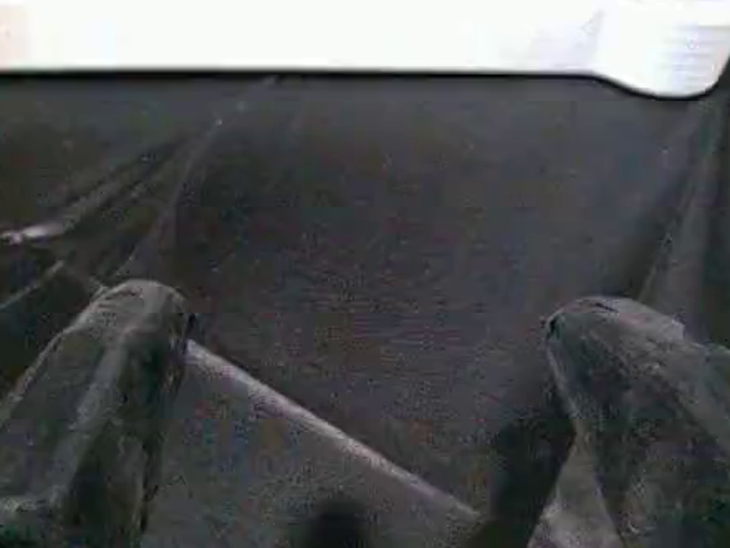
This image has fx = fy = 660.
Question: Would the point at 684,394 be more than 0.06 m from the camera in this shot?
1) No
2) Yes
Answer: 2) Yes

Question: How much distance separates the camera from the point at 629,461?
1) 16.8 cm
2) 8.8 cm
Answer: 2) 8.8 cm

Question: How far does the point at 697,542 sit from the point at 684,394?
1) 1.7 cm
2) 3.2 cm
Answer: 1) 1.7 cm

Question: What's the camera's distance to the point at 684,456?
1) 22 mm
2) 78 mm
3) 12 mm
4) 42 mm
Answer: 2) 78 mm

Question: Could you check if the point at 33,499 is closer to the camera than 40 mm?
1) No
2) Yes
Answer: 1) No

